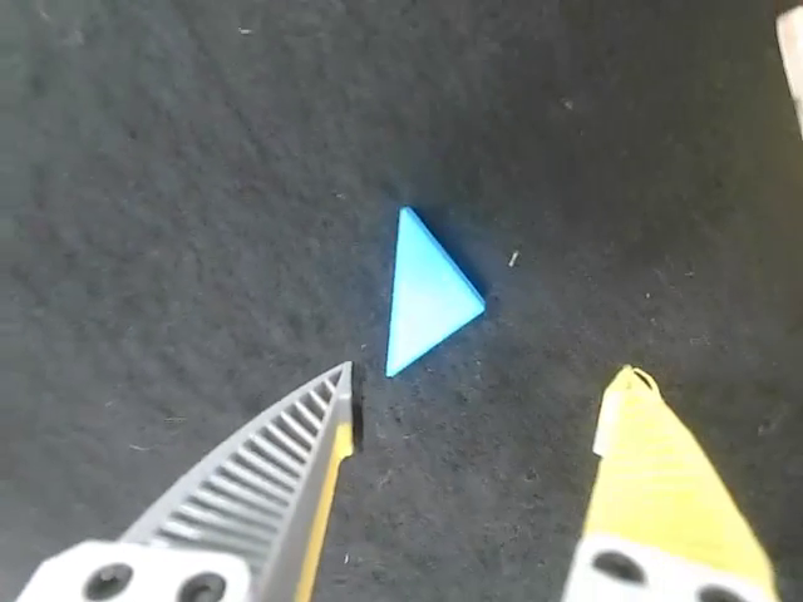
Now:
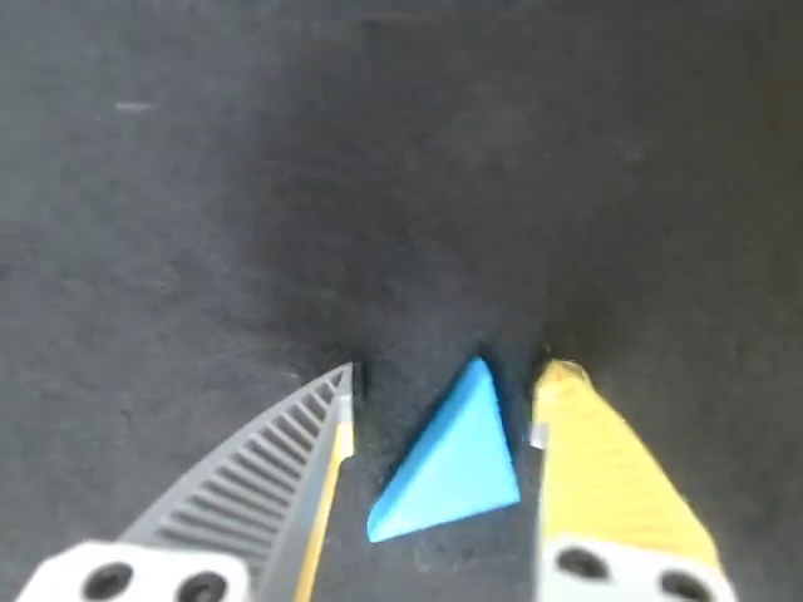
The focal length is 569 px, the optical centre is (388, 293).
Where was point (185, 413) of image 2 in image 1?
[235, 244]
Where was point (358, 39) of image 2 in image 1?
out of view
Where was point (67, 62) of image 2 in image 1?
out of view
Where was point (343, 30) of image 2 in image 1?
out of view
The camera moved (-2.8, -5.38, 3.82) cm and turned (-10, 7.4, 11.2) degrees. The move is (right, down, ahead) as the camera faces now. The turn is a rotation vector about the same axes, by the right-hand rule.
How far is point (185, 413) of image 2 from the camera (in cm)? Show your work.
In image 1: (235, 244)
Lens distortion: small
Without the rotation = (235, 244) rotated by (10, -7.4, -11.2) degrees = (130, 178)
Shift in y = 178 − 413 = -235 px
Pixels from centre = 178 − 293 = -115 px
Depth = (focal length × move down − pixels from centre × move ahead) ÷ shift = (569 × (-5.38) − (-115) × 3.82) ÷ (-235) = (-3061.22 − (-439.3)) ÷ (-235) = -2621.92 ÷ (-235) = 11.2 cm
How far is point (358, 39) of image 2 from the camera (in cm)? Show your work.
In image 1: out of view, so can't triangulate
Estimated depth ≈ 8.3 cm
